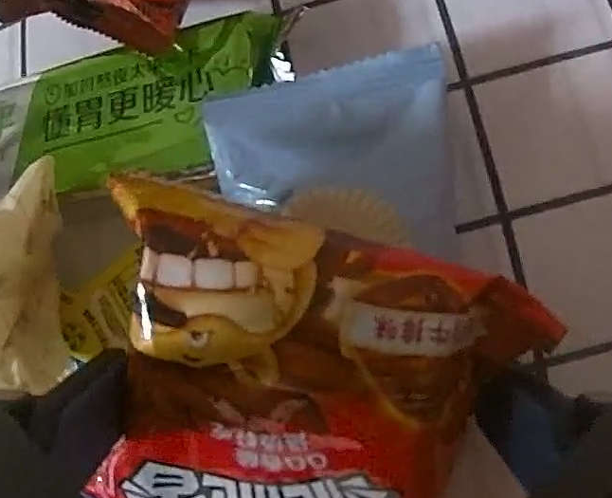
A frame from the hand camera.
Question: Depth of the point at (494, 302) from the viewer (mm)? Reply in plain English.
Answer: It's about 119 millimetres away.

Question: Depth of the point at (346, 248) from the viewer (mm)? Reply in plain English.
Answer: It's about 119 millimetres away.

Question: Depth of the point at (33, 66) from the viewer (mm)? Reply in plain English.
Answer: It's about 231 millimetres away.

Question: Depth of the point at (481, 236) from the viewer (mm)? Reply in plain English.
Answer: It's about 177 millimetres away.

Question: Depth of the point at (107, 98) from the viewer (mm)? Reply in plain English.
Answer: It's about 194 millimetres away.

